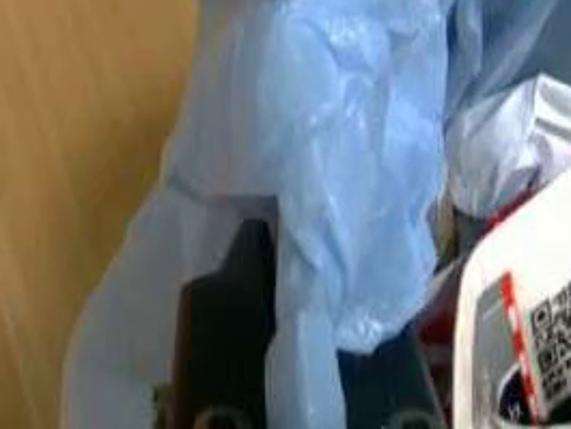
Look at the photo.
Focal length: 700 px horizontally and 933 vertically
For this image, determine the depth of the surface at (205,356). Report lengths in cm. 10.5 centimeters
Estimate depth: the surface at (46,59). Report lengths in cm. 35.2 centimeters
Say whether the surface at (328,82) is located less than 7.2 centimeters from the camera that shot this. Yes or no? no
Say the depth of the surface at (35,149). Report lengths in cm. 33.9 centimeters
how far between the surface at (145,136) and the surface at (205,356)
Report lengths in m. 0.256 meters
